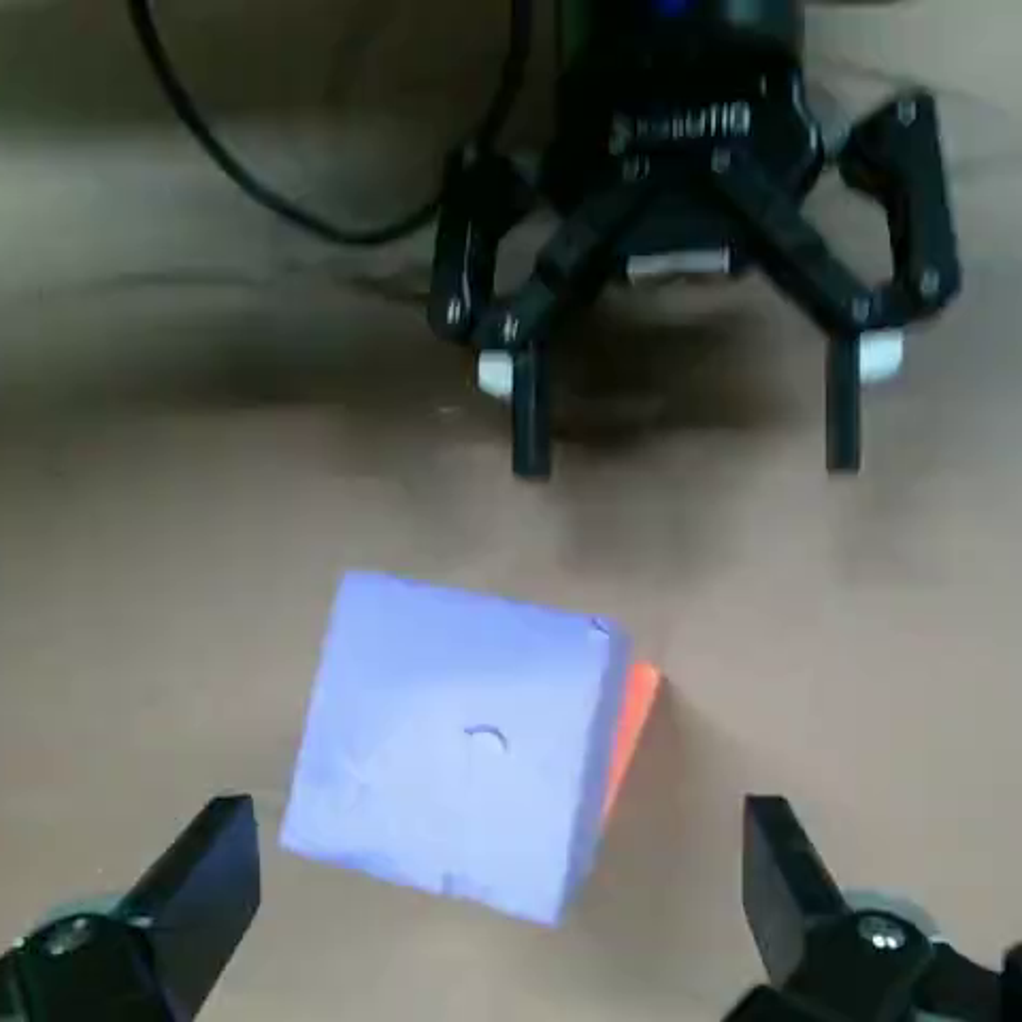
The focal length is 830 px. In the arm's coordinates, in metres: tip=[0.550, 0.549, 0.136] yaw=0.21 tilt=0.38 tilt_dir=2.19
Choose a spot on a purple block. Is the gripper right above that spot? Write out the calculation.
Purple block: pixel (467, 707)
Spot straight below the gripper: (530, 790)
Error right in the image ≈ -0.014 m
Error up in the image ≈ 0.018 m
Image right, in the arm's axes = (cos(yaw), sin(yaw)) = (cos(0.21), sin(0.21)) = (0.978, 0.208)
Image up, in the arm's axes = (-sin(yaw), cos(yaw)) = (-0.208, 0.978)
Move = error right × image right + error up × image up = -0.014 × (0.978, 0.208) + 0.018 × (-0.208, 0.978) = (-0.017, 0.015) m
Goal = tip + move = (0.550, 0.549) + (-0.017, 0.015) = (0.533, 0.564) m
Distance to move = √((-0.017)² + 0.015²) = 0.023 m
Lined up (within 0.02 m)? 0.023 ≥ 0.02, so no
